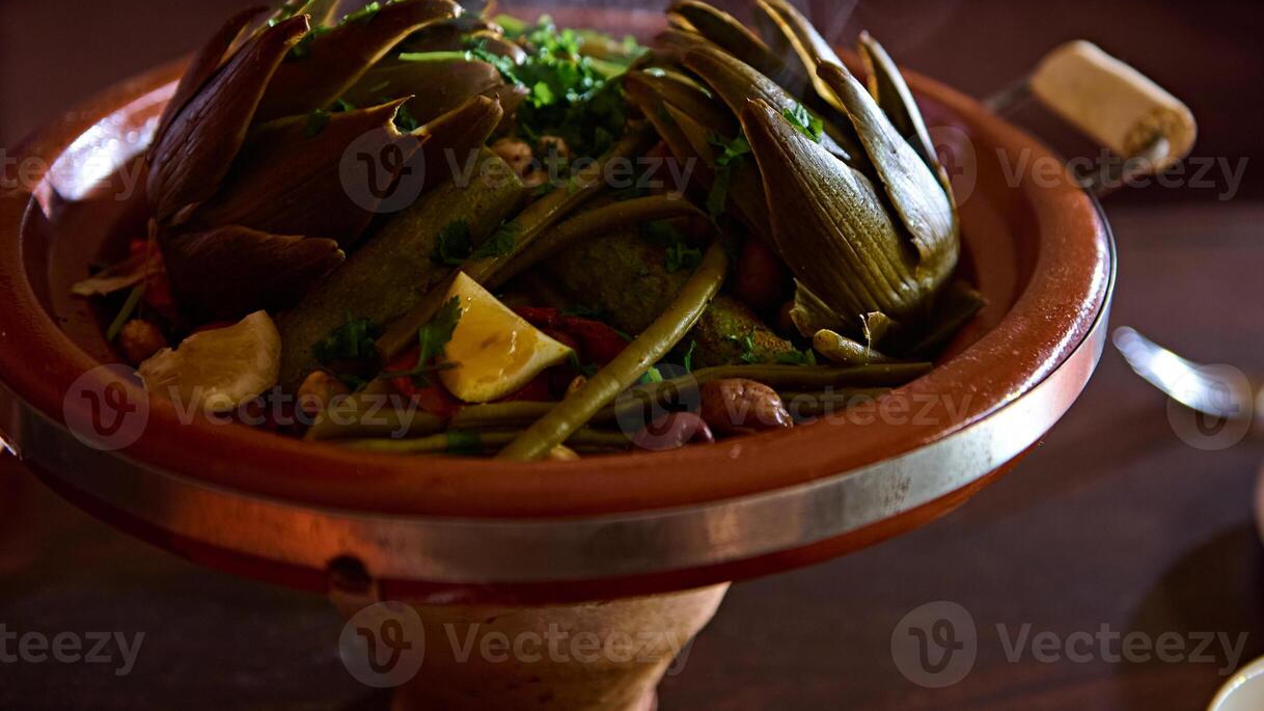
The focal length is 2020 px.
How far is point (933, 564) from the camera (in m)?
0.649
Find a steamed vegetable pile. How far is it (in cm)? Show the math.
Pixel: (534, 231)
Edge pixels: (88, 280), (956, 231)
Size in pixels = sqrt((956 - 88)^2 + (280 - 231)^2) = 869 px
True size ≈ 22.0 cm
Distance = focal length * true size / size in pixels = 2020 * 22.0 / 869 = 51.1 cm
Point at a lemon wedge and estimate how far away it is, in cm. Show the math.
Pixel: (218, 365)
Edge pixels: (144, 385), (279, 348)
Size in pixels = sqrt((279 - 144)^2 + (385 - 348)^2) = 140 px
True size ≈ 3.4 cm
Distance = focal length * true size / size in pixels = 2020 * 3.4 / 140 = 49.1 cm
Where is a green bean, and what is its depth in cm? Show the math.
Pixel: (785, 379)
Edge pixels: (620, 398), (929, 367)
Size in pixels = sqrt((929 - 620)^2 + (398 - 367)^2) = 311 px
True size ≈ 7.7 cm
Distance = focal length * true size / size in pixels = 2020 * 7.7 / 311 = 50.0 cm
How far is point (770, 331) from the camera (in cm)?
51.6
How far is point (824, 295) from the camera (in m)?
0.512
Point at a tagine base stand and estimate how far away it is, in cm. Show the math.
Pixel: (529, 649)
Edge pixels: (344, 655), (688, 646)
Size in pixels = sqrt((688 - 344)^2 + (655 - 646)^2) = 344 px
True size ≈ 8.9 cm
Distance = focal length * true size / size in pixels = 2020 * 8.9 / 344 = 52.3 cm
